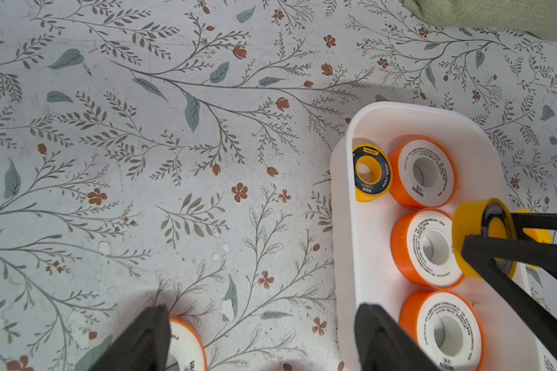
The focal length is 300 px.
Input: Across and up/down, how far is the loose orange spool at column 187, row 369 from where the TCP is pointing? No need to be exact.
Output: I'd say 62 millimeters to the left and 148 millimeters down.
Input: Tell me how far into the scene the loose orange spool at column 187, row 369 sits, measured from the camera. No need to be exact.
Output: 223 millimeters or so.
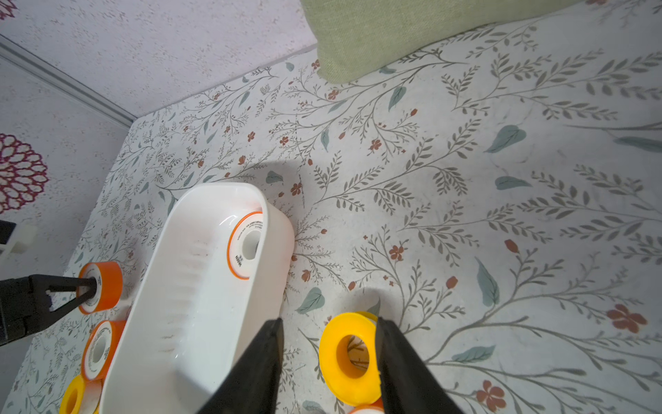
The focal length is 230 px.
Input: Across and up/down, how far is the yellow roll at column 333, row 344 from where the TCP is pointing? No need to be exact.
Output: I'd say 4 millimeters to the right and 93 millimeters down.
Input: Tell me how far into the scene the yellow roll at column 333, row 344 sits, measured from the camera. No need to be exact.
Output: 189 millimeters or so.
